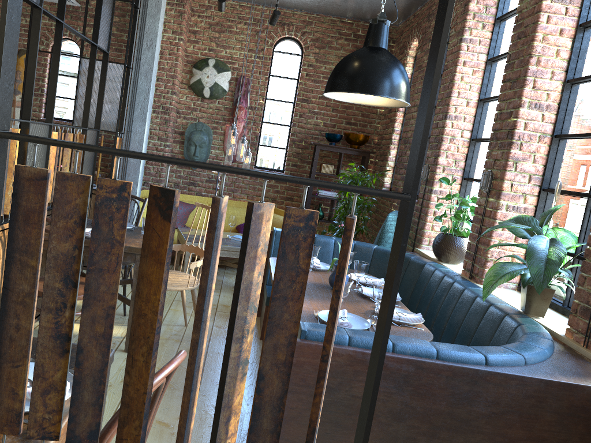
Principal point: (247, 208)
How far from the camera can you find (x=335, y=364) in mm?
1906

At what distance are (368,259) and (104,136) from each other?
4.09 m

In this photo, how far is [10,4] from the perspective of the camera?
85 cm

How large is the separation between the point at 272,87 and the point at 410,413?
214 inches

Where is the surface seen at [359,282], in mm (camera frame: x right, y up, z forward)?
(774, -514, 3508)

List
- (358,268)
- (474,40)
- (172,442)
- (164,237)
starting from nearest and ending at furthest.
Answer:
(164,237), (172,442), (358,268), (474,40)

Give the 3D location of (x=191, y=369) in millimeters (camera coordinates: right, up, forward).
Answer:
(-98, -286, 902)

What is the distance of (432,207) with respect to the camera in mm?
4503

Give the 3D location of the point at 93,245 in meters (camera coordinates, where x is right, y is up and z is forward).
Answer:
(-0.27, -0.07, 0.90)

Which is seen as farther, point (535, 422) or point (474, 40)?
point (474, 40)

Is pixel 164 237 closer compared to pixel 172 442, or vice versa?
pixel 164 237

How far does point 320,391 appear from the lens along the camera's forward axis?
904 millimetres

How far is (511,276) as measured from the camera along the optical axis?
8.48 feet

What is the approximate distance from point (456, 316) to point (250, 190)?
402 centimetres

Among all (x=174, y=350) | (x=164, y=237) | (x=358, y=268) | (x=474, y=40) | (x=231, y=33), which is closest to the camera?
(x=164, y=237)

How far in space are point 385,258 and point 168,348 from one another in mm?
1879

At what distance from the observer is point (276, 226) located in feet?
20.7

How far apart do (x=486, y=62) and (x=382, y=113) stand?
2.32 meters

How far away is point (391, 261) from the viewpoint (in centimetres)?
92

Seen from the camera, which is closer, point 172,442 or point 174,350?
point 172,442

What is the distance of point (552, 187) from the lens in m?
3.21

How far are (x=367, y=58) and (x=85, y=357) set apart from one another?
246 cm

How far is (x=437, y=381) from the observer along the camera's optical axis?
1912 millimetres
